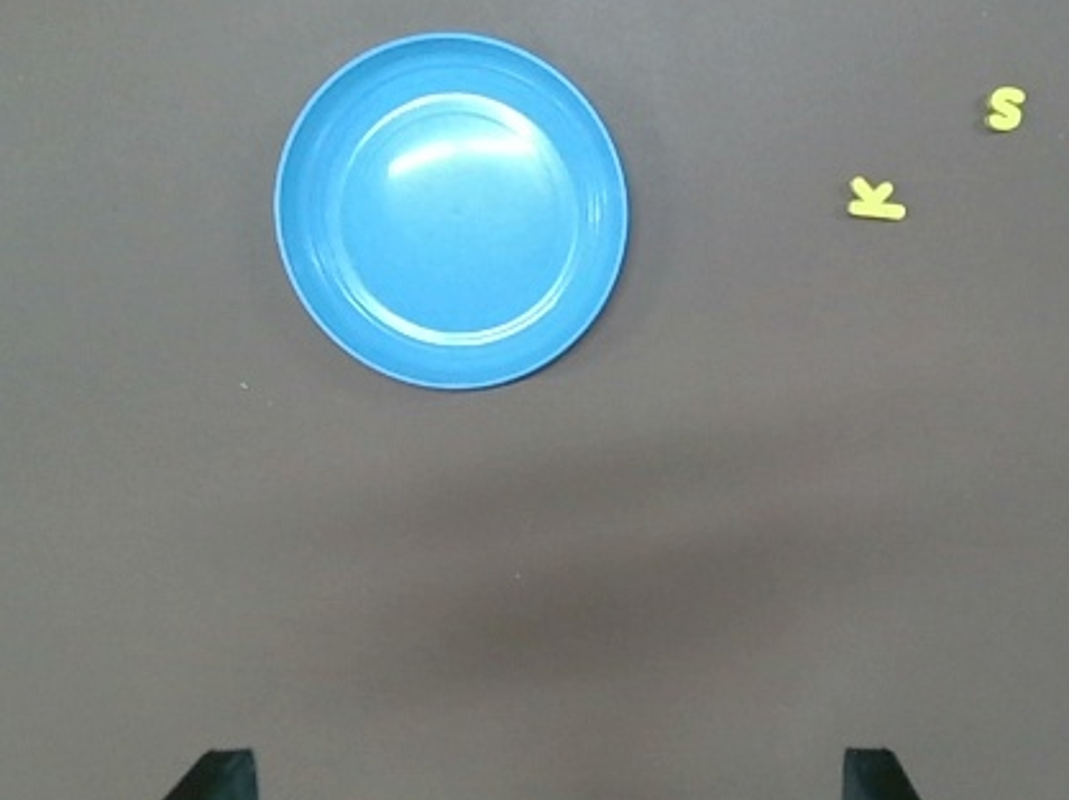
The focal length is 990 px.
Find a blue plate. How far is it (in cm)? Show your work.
Location: (451, 182)
Opposite edges: (452, 34), (452, 387)
Size in pixels = 387 - 34 = 353 px
True size: about 19.8 cm
Depth = focal length * true size / size in pixels = 990 * 19.8 / 353 = 55.5 cm
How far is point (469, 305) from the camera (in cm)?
58.2
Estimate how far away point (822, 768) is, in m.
0.651
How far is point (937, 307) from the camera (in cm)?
60.1
